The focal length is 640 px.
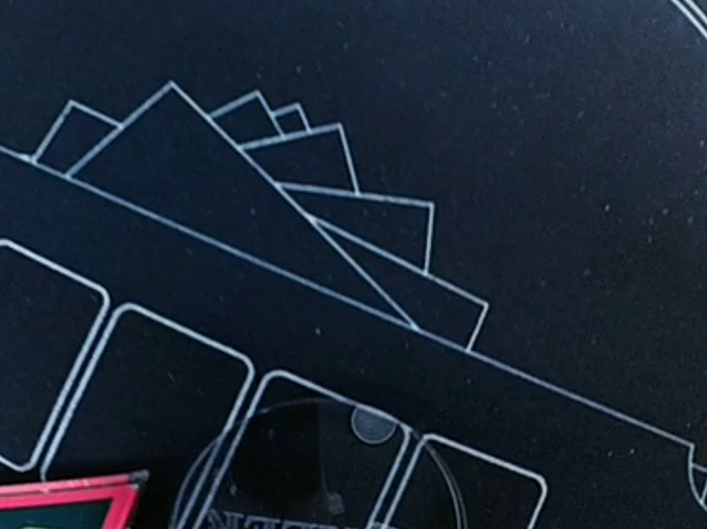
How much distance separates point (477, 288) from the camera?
0.14 m

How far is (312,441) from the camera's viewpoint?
13.2 cm

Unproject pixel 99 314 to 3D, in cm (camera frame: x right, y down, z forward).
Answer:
(-5.6, 1.1, 13.3)

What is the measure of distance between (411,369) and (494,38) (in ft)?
0.29

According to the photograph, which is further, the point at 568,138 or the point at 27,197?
the point at 568,138

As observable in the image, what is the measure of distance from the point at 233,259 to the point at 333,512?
2.33 inches

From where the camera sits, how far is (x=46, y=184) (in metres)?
0.14

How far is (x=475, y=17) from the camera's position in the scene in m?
0.16

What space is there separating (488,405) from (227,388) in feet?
0.19

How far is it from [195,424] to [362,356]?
0.04m

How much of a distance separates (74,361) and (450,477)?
8.6cm

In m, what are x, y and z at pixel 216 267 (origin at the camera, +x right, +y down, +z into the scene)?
(-0.030, 0.001, 0.139)

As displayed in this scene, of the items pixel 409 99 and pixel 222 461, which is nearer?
pixel 222 461

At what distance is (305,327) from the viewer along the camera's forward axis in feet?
0.45

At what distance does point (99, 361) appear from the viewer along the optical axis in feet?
0.43

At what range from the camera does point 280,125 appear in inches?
5.85

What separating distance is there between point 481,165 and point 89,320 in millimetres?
98

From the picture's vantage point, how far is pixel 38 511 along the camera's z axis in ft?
0.39

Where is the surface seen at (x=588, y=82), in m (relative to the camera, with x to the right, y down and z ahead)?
(0.065, -0.049, 0.162)

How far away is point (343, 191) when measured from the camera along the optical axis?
0.480 ft

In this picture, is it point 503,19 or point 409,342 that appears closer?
point 409,342
